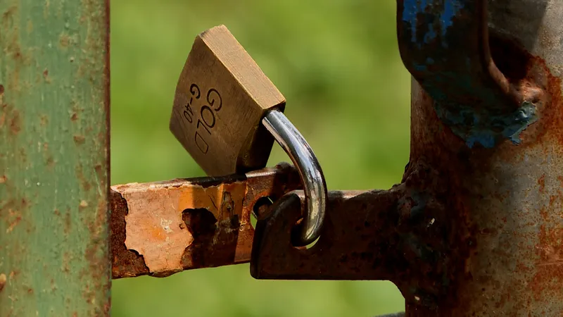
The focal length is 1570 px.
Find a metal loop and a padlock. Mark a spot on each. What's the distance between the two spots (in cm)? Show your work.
Metal loop: pixel (304, 171), depth ≈ 38.9 cm
Padlock: pixel (240, 120), depth ≈ 39.9 cm
Difference across the image ≈ 2.1 cm
Depth difference = 39.9 − 38.9 = 1.0 cm
Straight-line distance = √(difference across the image² + depth difference²) = √(2.1² + 1.0²) = 2.3 cm
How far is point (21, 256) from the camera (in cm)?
34.5
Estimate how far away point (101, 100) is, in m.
0.349
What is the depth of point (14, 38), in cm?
33.8
